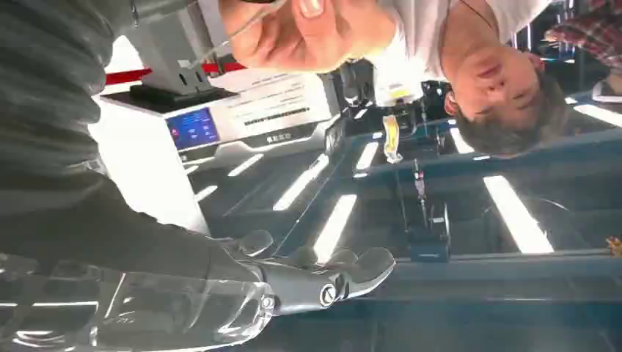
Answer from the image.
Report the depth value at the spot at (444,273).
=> 2.16m
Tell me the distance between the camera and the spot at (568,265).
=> 1.88m
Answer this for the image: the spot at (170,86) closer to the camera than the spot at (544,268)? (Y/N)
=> Y
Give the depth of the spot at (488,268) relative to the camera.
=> 2.05m
